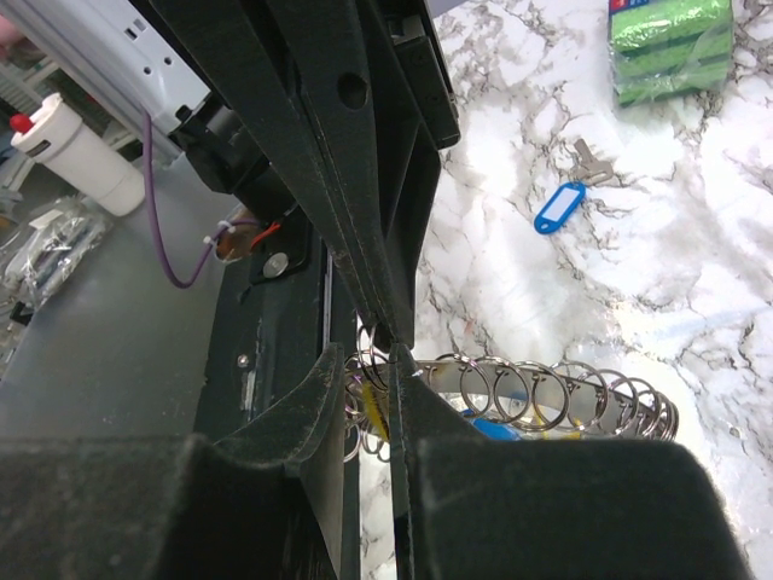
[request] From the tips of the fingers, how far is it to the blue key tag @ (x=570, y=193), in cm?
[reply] 26.3 cm.
